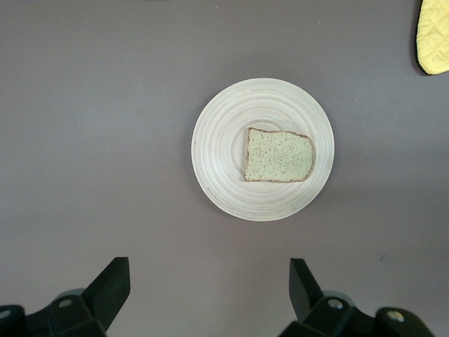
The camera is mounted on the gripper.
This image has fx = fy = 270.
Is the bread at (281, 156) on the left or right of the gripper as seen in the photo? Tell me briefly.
Right, no doubt.
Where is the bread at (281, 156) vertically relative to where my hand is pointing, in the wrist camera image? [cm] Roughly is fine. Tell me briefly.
Target offset 6 centimetres up.
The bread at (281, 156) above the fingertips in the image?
Yes.
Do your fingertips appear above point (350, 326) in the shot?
Yes.
